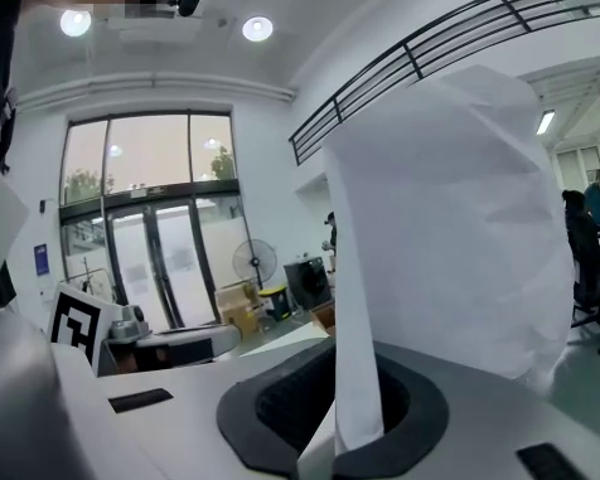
What is the depth value of the point at 264,266? Answer: 3.58 meters.
Would you say the point at 213,112 sits under 3 meters away from the camera? Reply YES or NO. Answer: NO.
What's the range from the camera to the point at 409,73? Answer: 1.82 meters.
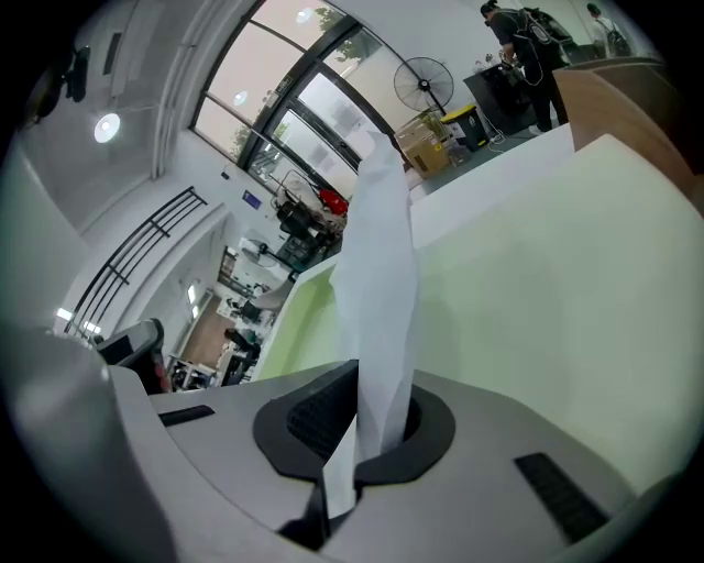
What is the depth value of the point at 245,159? Answer: 2.63 meters.
Would you say the point at 286,194 sits under 4 meters away from the camera? Reply YES or NO. Answer: YES.
What's the range from the camera to the point at 453,230? Answer: 0.20 meters.
